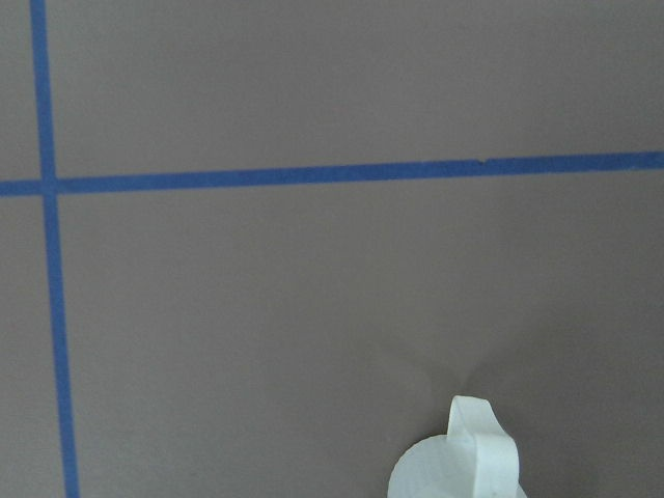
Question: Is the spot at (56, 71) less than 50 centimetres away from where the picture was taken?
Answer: yes

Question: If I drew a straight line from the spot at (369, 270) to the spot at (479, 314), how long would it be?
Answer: around 7.6 centimetres

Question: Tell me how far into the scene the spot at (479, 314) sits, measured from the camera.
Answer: around 30.8 centimetres

